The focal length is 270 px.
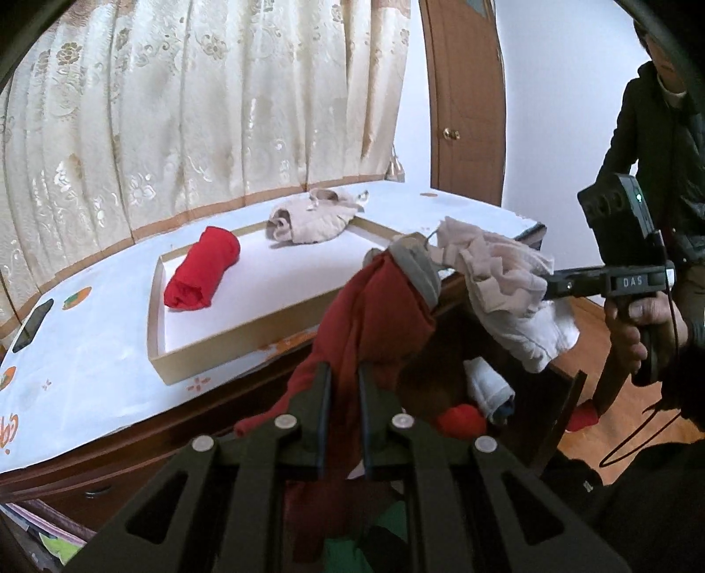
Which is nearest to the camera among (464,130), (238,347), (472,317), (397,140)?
(238,347)

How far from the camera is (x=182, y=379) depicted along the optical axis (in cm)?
18.1

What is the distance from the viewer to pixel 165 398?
16.6 centimetres

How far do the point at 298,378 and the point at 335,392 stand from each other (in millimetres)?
18

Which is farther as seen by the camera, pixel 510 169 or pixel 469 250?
pixel 510 169

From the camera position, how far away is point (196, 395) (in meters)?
0.169

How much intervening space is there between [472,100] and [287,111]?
43.52 inches

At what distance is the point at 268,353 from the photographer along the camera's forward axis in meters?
0.204

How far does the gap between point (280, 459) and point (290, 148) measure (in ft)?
2.499

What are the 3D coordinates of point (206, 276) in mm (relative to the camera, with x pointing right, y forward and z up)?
(-151, 267, 28)

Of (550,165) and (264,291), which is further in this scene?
(550,165)

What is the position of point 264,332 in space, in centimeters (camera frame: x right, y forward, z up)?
(-6.4, 20.6, -2.5)

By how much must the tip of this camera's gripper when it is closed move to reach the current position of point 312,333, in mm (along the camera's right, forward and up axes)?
(-26, 87, 9)

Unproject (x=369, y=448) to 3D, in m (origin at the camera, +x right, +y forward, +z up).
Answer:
(0.007, 0.072, -0.044)

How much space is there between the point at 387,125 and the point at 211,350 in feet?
2.909

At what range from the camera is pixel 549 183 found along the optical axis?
4.047 ft

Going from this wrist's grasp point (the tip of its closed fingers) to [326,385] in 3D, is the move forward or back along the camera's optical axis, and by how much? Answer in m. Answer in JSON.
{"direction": "back", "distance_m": 0.030}

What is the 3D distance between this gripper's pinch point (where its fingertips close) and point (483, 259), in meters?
0.116

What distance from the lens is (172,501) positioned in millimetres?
45

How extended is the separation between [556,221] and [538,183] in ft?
0.914

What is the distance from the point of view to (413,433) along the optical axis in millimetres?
72

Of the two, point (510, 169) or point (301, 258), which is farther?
point (510, 169)

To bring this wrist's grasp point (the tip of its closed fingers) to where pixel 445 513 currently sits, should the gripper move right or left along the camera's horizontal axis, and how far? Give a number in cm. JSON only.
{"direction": "right", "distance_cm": 2.3}

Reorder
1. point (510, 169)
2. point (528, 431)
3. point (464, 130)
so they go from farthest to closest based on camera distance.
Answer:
1. point (510, 169)
2. point (464, 130)
3. point (528, 431)

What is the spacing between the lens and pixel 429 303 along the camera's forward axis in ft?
0.430

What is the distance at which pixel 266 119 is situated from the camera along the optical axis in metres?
0.563

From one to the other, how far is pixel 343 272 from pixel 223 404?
0.656ft
